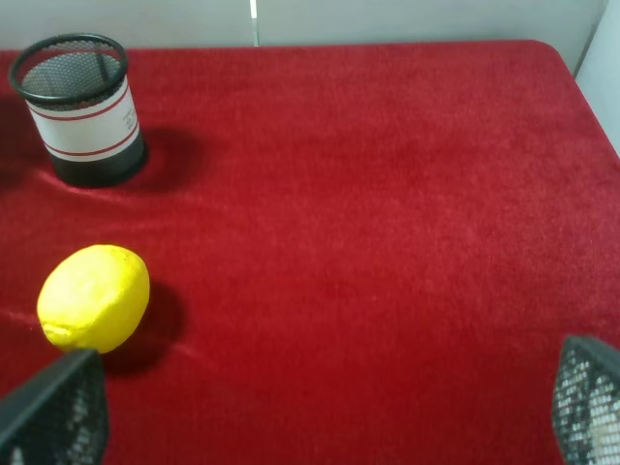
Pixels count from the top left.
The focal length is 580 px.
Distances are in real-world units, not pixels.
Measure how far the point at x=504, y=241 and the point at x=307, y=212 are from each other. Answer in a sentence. In the real scene, the point at x=504, y=241 and the point at x=307, y=212 are separated by 15.8 cm, point to point.
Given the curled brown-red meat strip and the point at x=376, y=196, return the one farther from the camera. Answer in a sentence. I can't spot any curled brown-red meat strip.
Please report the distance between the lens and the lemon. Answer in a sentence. Seen from the camera, the lemon lies at a depth of 37.2 cm.
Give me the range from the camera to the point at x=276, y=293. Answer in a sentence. The range from the camera to the point at x=276, y=293 is 43.4 cm.
